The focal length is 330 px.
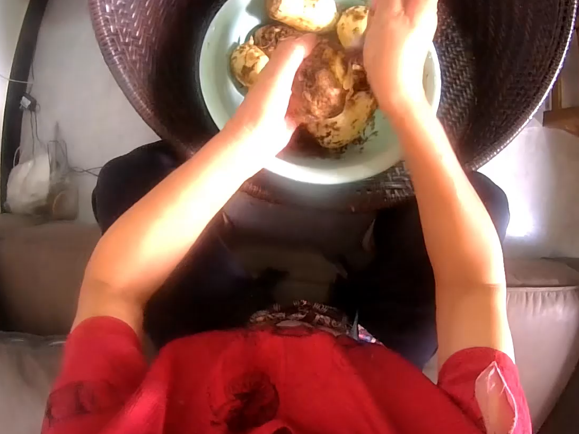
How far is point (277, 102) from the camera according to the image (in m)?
0.28

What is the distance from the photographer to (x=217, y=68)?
0.35m

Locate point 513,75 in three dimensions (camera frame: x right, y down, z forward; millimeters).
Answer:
(337, -211, 371)

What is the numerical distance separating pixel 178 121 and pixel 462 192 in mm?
351

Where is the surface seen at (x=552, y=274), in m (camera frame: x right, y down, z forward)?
(0.643, 0.151, 0.599)

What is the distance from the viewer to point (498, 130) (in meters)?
0.40

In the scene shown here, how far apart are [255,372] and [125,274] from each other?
0.501ft

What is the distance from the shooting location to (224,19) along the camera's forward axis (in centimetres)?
33.2

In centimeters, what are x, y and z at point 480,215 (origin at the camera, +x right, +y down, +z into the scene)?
(19.0, 0.0, 28.6)

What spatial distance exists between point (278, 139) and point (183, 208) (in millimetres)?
115

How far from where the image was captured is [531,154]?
842mm

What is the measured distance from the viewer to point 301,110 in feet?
0.94

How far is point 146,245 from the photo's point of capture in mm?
287

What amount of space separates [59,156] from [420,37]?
0.97 meters

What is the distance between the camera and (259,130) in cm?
28.9

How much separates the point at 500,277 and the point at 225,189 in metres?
0.30

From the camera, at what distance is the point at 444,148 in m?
0.27
